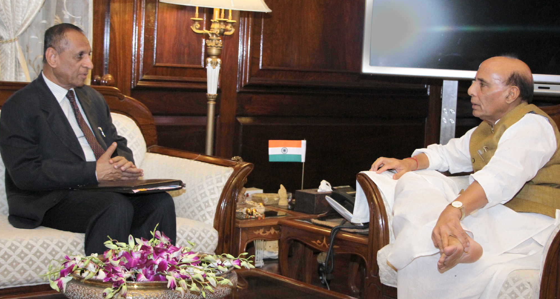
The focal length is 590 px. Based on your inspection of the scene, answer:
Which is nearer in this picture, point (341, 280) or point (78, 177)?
point (78, 177)

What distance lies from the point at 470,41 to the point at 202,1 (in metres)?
1.67

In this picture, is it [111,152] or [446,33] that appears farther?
[446,33]

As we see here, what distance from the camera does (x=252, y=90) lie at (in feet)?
12.4

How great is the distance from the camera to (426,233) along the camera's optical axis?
1.86m

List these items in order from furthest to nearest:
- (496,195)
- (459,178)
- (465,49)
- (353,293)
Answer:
1. (465,49)
2. (353,293)
3. (459,178)
4. (496,195)

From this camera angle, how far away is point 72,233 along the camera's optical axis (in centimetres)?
208

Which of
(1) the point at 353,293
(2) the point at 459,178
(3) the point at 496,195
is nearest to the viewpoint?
(3) the point at 496,195

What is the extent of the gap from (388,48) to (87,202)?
6.58ft

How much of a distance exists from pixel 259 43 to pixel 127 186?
1.86 meters

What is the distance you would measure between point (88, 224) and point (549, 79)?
2825 mm

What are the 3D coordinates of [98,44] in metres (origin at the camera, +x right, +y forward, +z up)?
(-0.97, 3.17, 0.56)

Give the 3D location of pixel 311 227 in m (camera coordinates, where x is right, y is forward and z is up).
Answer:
(0.13, 2.43, -0.32)

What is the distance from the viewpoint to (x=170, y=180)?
7.23ft

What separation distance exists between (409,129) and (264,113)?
1.32m

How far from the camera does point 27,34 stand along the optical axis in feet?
9.48

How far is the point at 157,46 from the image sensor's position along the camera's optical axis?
3372mm

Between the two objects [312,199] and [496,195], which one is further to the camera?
[312,199]

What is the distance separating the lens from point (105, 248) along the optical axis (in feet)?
6.61

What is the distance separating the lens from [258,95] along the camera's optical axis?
3.82m

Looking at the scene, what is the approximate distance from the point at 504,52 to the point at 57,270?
3067mm

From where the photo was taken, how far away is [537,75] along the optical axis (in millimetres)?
3567

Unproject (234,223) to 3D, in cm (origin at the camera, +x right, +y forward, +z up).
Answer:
(-19, 247, -31)
